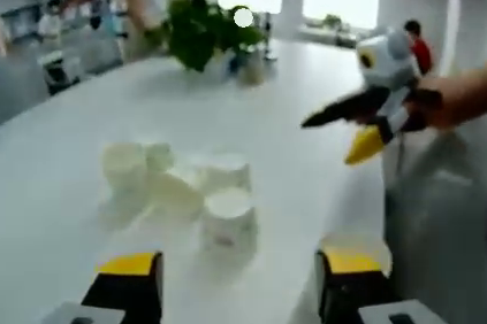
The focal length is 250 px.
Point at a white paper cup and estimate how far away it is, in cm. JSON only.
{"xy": [229, 217], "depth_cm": 23.5}
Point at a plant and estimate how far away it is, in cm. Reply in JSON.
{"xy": [199, 28], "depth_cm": 65.5}
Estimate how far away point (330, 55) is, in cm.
136.8
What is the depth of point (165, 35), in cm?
74.3
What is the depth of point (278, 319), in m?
0.209
